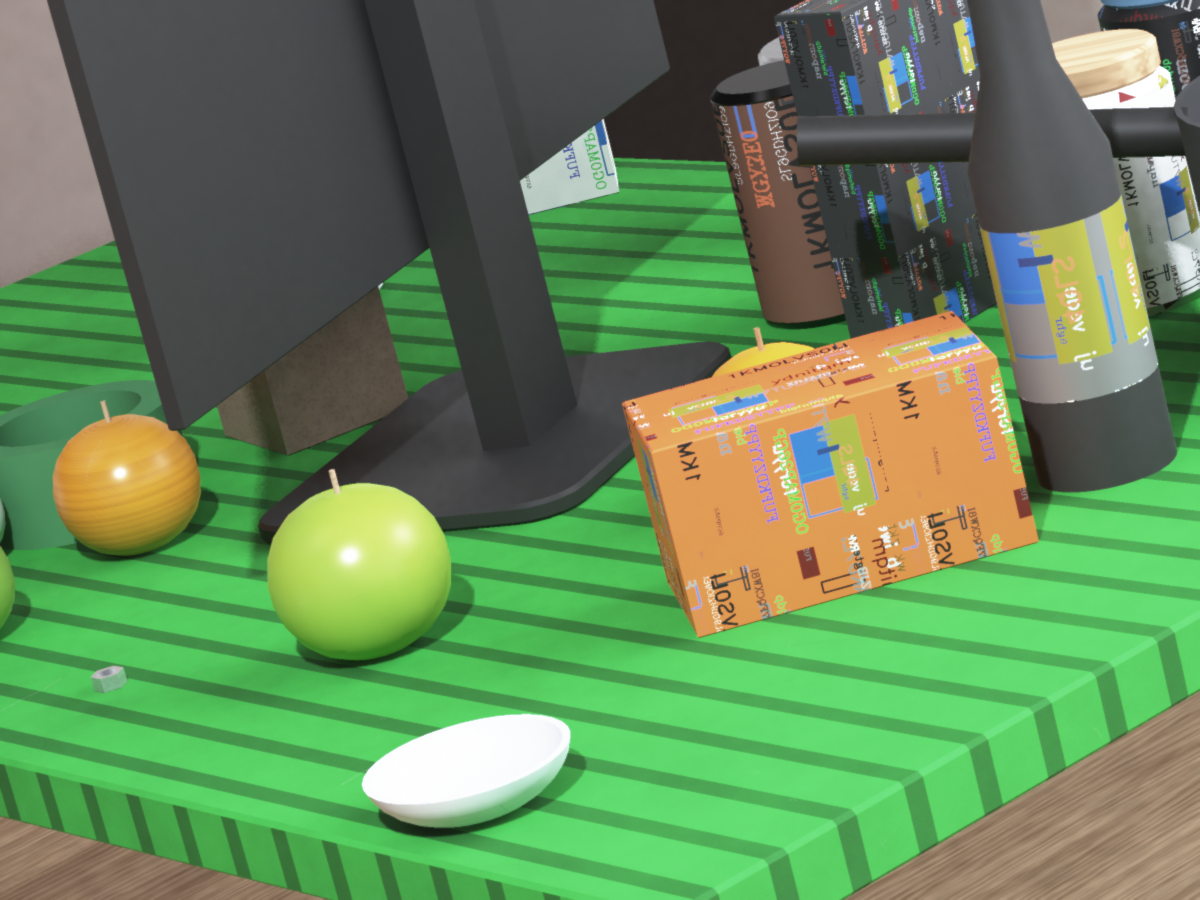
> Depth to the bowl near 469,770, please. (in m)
1.78
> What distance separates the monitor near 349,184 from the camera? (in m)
2.08
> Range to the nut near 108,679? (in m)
1.99
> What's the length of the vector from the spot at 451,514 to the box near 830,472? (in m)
0.28
